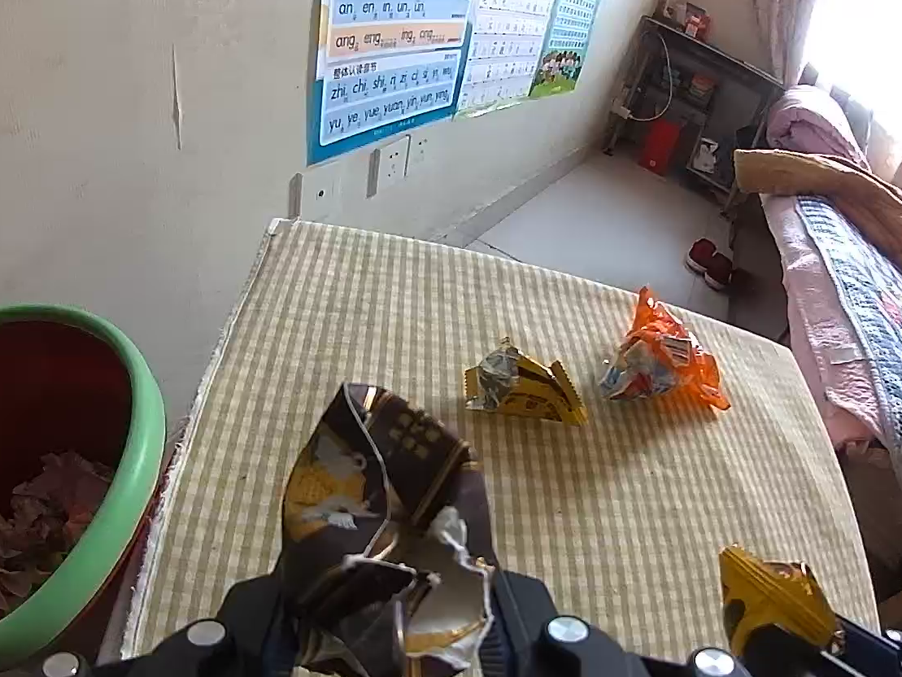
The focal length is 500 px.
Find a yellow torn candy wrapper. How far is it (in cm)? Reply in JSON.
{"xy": [507, 383], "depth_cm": 28.9}
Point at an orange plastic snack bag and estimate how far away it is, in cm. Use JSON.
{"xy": [661, 357], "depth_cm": 29.1}
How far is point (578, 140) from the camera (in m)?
1.615
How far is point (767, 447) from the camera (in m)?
0.326
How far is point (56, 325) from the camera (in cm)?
28.3
